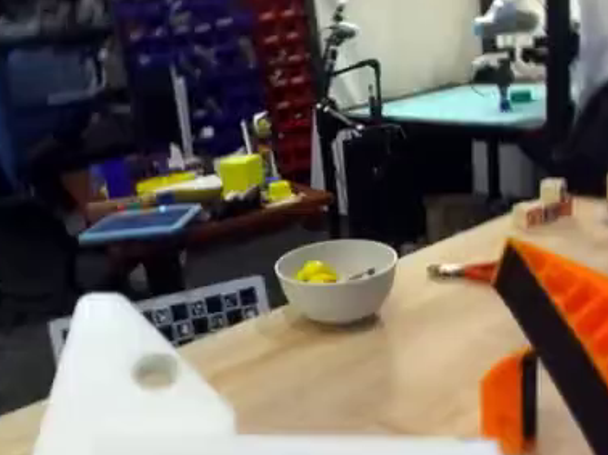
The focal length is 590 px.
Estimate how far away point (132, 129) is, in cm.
371.8
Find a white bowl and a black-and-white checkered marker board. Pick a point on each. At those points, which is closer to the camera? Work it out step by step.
White bowl: at (338, 303), depth ~ 67.7 cm
Black-and-white checkered marker board: at (188, 315), depth ~ 171.4 cm
Comparison: 67.7 < 171.4
Answer: white bowl
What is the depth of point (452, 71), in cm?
287.9
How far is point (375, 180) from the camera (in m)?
2.712
